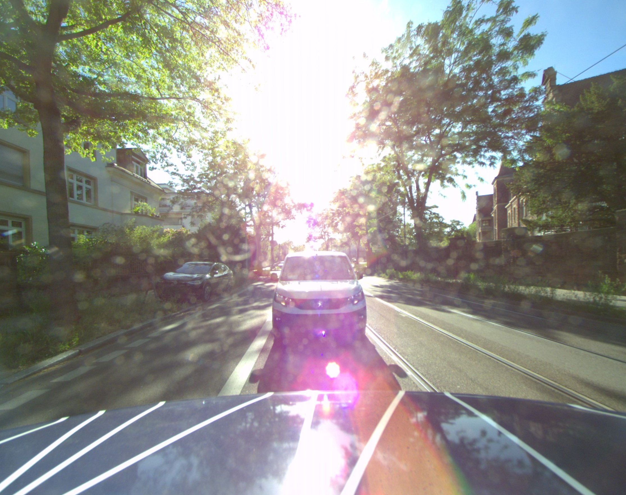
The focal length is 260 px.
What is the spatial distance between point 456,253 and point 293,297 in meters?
16.2

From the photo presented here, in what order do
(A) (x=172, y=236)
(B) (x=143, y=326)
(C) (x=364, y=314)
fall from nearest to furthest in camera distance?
(C) (x=364, y=314), (B) (x=143, y=326), (A) (x=172, y=236)

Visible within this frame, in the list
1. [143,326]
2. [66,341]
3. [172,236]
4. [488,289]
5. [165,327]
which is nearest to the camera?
[66,341]

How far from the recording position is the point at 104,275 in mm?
10574

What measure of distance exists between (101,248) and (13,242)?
214 inches

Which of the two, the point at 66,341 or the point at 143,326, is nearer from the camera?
the point at 66,341

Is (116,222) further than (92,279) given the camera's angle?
Yes

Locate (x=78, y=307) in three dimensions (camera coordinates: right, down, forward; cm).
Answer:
(-526, 136, 573)

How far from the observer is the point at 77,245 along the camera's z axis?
13.5m

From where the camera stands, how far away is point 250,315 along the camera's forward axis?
800 cm

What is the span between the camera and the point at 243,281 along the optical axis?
55.6ft

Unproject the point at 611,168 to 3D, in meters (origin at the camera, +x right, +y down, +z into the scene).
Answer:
(13.81, -3.60, 11.88)

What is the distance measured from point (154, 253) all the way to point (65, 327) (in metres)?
10.5

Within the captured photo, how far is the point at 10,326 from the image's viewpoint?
656 centimetres

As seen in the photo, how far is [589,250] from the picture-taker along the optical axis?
9.20 meters

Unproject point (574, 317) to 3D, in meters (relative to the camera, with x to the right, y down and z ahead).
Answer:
(6.71, 1.79, 6.38)

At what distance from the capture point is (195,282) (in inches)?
384

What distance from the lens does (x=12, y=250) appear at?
38.6ft

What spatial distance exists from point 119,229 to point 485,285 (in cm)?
2246

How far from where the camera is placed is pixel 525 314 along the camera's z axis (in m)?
7.26

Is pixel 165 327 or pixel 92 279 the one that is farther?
pixel 92 279

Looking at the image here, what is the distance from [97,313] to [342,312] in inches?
250

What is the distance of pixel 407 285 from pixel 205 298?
1149cm
